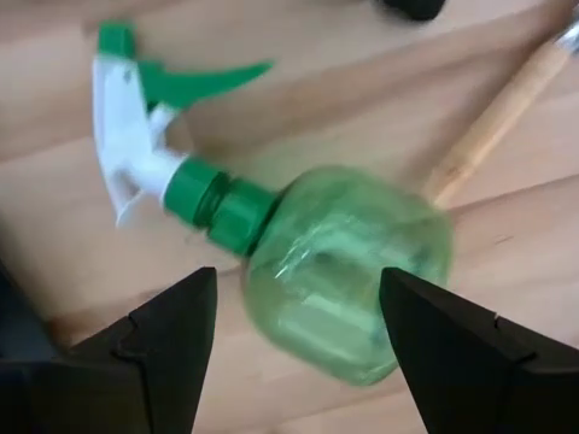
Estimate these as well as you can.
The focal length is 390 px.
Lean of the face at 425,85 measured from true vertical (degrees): 90 deg
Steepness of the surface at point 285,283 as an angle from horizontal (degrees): 17 deg
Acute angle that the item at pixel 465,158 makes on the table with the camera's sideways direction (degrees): 51 deg
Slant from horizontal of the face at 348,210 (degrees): 46 deg
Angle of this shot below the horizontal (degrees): 64 deg
